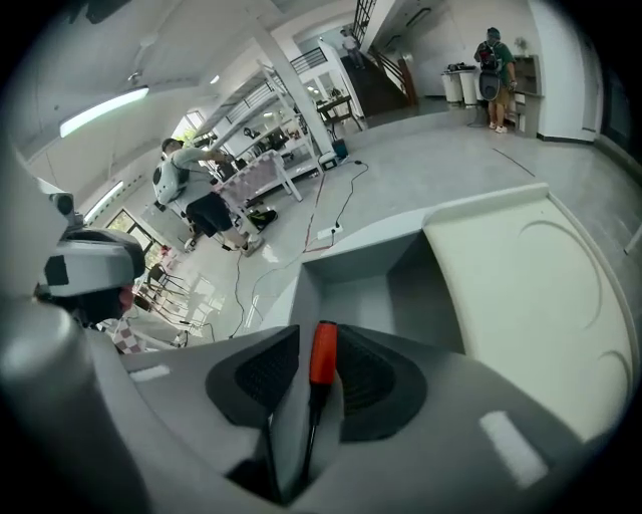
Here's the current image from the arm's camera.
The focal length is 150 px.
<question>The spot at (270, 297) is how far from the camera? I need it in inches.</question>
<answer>45.7 inches.</answer>
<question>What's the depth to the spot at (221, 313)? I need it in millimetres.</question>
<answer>1325 millimetres.</answer>
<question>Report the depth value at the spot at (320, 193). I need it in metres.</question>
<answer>1.896 metres.</answer>
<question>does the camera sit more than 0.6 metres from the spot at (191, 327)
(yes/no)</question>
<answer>Yes.</answer>
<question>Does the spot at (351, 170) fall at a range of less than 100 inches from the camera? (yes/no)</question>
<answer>Yes.</answer>
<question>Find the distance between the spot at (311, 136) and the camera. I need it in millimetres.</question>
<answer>2275 millimetres.</answer>
